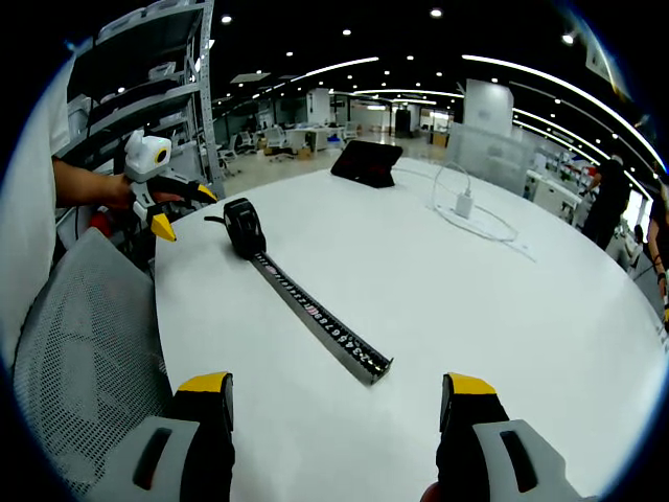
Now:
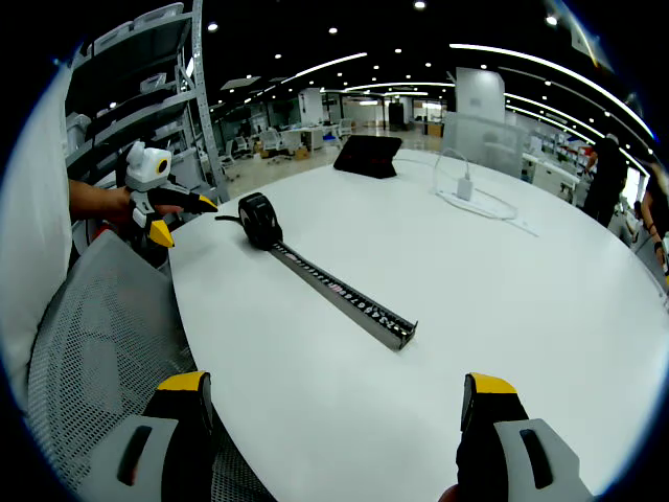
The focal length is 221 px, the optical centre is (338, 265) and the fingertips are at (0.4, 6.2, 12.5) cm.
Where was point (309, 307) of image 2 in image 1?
[284, 327]
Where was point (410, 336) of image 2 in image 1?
[383, 372]
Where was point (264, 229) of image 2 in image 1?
[247, 238]
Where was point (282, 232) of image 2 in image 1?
[266, 242]
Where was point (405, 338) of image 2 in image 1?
[377, 374]
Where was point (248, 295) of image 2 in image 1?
[224, 307]
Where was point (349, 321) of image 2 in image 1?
[322, 348]
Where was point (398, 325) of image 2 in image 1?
[372, 359]
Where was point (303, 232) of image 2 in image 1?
[288, 241]
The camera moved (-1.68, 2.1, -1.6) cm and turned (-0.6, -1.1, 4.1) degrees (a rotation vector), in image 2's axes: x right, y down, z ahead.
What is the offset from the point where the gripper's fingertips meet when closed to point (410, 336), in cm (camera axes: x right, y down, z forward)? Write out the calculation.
In image 1: (383, 372)
Lens distortion: too large to triangulate
Depth ≈ 18.6 cm
Right of the camera ≈ 6.5 cm
Down from the camera ≈ 6.5 cm
From the fingertips = (right, down, depth) - fingertips = (6.5, 6.5, 18.6) - (0.4, 6.2, 12.5) = (6.1, 0.3, 6.1) cm
Between the fingers? no
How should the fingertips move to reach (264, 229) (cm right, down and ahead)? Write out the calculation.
In image 1: (247, 238)
Lens distortion: too large to triangulate
Depth ≈ 32.7 cm
Right of the camera ≈ -11.4 cm
Down from the camera ≈ -5.5 cm
From the fingertips = (right, down, depth) - fingertips = (-11.4, -5.5, 32.7) - (0.4, 6.2, 12.5) = (-11.8, -11.7, 20.2) cm
Between the fingers? no
